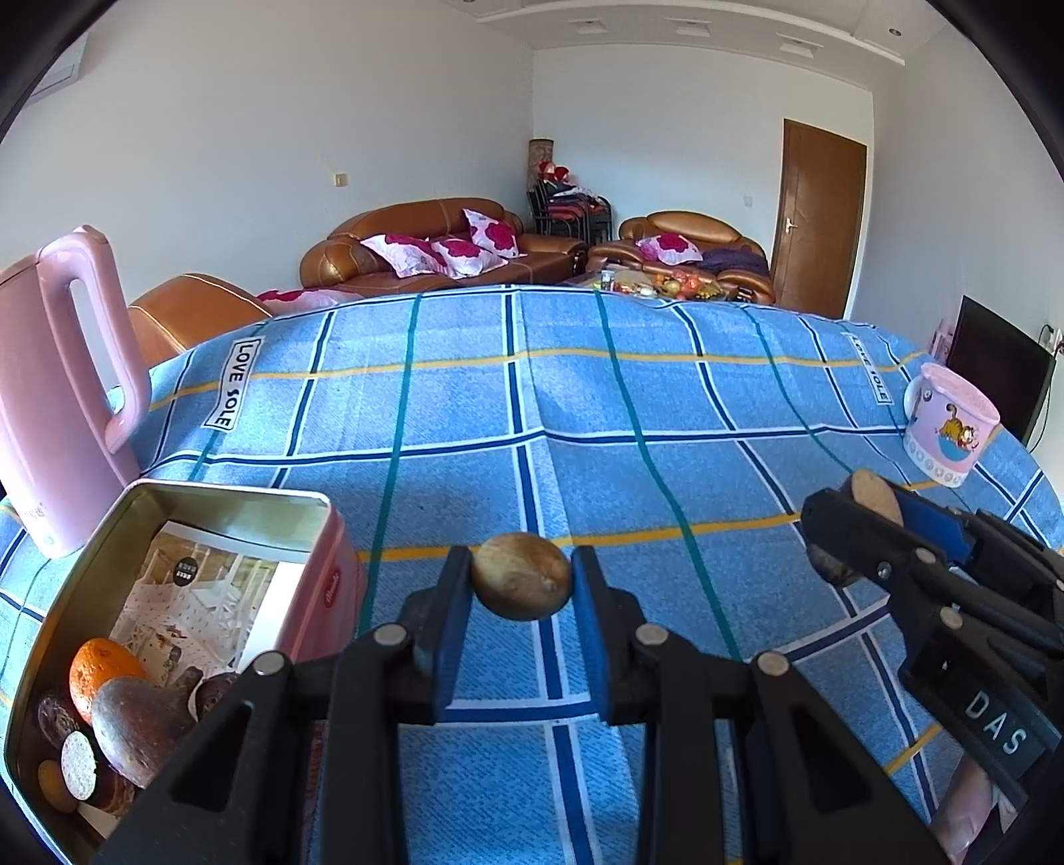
open gripper how much for the small brown oval fruit, in cm? Round it. 3 centimeters
What depth would a depth sensor at the camera report for the blue checked tablecloth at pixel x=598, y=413, in cm? Round it. 26 centimeters
The small brown oval fruit or the open pink tin: which one is farther away from the camera? the open pink tin
